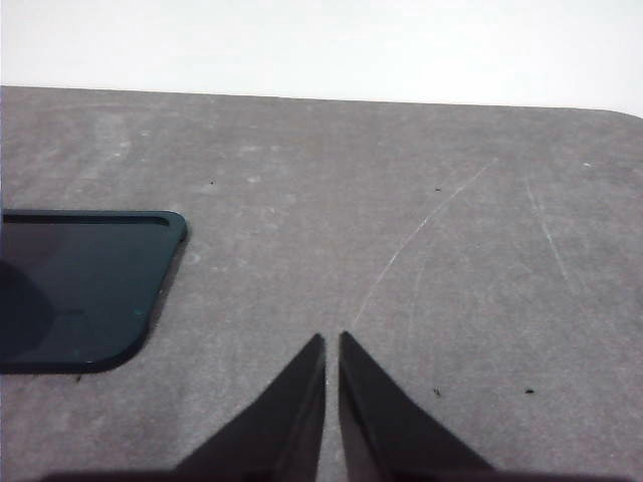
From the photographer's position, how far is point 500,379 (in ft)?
0.868

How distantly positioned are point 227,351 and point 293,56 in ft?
1.667

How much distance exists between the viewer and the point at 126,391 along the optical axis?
0.801 ft

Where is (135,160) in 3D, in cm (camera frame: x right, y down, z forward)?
(-20.5, -8.4, 48.0)

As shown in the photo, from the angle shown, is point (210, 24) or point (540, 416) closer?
point (540, 416)

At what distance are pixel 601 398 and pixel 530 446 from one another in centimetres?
6.0

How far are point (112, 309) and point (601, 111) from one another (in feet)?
2.440

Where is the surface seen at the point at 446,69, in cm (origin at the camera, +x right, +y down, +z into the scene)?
(17.1, -24.9, 66.5)

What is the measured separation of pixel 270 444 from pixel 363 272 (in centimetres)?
27.1

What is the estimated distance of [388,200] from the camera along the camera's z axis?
0.437 meters

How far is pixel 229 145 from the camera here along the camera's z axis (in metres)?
0.528

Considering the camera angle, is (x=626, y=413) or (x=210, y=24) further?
(x=210, y=24)

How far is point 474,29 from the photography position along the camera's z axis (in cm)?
63.4

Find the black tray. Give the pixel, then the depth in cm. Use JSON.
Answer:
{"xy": [91, 286], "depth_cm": 30.7}

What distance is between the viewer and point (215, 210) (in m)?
0.406

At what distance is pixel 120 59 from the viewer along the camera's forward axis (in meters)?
0.656

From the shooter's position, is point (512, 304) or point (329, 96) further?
point (329, 96)

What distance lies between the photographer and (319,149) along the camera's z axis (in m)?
0.533
